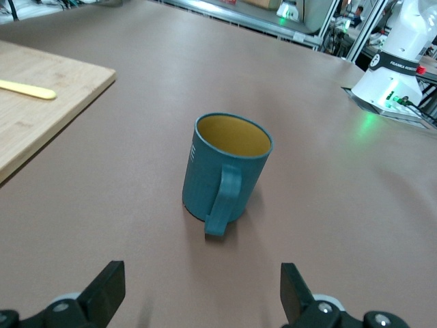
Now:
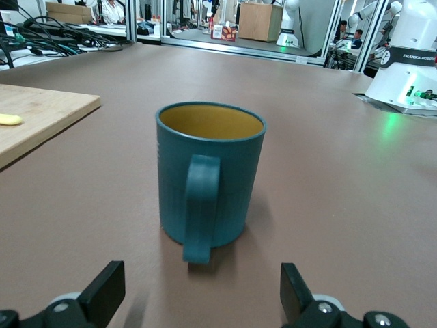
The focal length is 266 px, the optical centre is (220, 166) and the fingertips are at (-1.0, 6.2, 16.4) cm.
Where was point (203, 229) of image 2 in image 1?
[224, 213]
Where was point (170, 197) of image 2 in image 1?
[198, 188]
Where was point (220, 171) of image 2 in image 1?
[242, 179]
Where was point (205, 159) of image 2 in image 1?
[231, 169]
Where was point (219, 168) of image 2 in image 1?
[241, 177]
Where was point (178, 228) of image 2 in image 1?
[200, 209]
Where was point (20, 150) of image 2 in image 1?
[60, 125]
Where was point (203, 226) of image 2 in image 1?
[224, 212]
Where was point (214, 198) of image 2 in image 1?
[236, 197]
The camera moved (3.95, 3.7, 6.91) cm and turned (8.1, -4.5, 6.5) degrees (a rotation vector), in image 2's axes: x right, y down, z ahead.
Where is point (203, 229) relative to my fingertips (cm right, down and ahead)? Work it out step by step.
Match in image 1: (224, 213)
Lens distortion: small
Corrected for the turn = (224, 213) rotated by (-8.1, 4.5, -6.5) degrees = (253, 251)
Disparity in x = 253 − 203 = 50 px
Pixels from centre = 253 − 220 = 33 px
Depth = (focal length × move right − pixels from centre × move ahead) / disparity = (266 × 3.95 − 33 × 6.91) / 50 = (1050.7 − 228.03) / 50 = 822.67 / 50 = 16.5 cm
Right of the camera = (x − centre x) × depth / focal length = (203 − 220) × 16.5 / 266 = -1.1 cm
Down from the camera = (y − centre y) × depth / focal length = (229 − 166) × 16.5 / 266 = 3.9 cm
From the fingertips = (right, down, depth) − fingertips = (-1.1, 3.9, 16.5) − (-1.0, 6.2, 16.4) = (-0.1, -2.3, 0.1) cm
Between the fingers? no
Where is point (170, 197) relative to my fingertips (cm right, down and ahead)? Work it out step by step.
Match in image 1: (198, 188)
Lens distortion: small
Corrected for the turn = (198, 188) rotated by (-8.1, 4.5, -6.5) degrees = (224, 228)
Disparity in x = 224 − 170 = 54 px
Pixels from centre = 224 − 220 = 4 px
Depth = (focal length × move right − pixels from centre × move ahead) / disparity = (266 × 3.95 − 4 × 6.91) / 54 = (1050.7 − 27.64) / 54 = 1023.06 / 54 = 18.9 cm
Right of the camera = (x − centre x) × depth / focal length = (170 − 220) × 18.9 / 266 = -3.6 cm
Down from the camera = (y − centre y) × depth / focal length = (197 − 166) × 18.9 / 266 = 2.2 cm
From the fingertips = (right, down, depth) − fingertips = (-3.6, 2.2, 18.9) − (-1.0, 6.2, 16.4) = (-2.6, -4.0, 2.5) cm
Between the fingers? no
